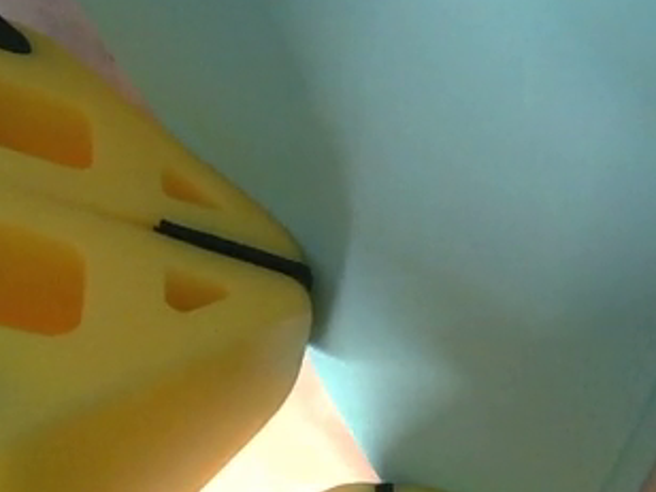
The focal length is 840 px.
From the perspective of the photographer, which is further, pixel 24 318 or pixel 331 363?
pixel 331 363

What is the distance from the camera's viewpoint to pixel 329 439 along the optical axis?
0.100m

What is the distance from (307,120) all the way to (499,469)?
37 mm

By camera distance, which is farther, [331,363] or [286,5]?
[331,363]

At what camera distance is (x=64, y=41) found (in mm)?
96

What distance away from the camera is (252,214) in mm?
83

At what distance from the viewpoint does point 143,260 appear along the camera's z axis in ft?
0.228

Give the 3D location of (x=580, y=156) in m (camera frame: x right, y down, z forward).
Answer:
(0.017, -0.006, 0.055)

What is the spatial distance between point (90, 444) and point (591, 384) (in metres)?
0.038

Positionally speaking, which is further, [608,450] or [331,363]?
[331,363]

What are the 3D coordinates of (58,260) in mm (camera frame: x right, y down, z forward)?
(-21, 1, 68)

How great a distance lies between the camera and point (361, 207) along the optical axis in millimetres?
74

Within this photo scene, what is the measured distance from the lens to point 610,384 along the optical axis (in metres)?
0.064

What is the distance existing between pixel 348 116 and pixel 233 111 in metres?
0.015

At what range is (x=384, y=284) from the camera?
77mm

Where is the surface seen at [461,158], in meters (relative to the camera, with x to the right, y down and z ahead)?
(0.010, -0.007, 0.063)

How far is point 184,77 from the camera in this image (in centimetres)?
8.3

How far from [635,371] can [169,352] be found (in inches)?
1.38

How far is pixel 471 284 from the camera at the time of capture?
2.71 inches

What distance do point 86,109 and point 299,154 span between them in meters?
0.021
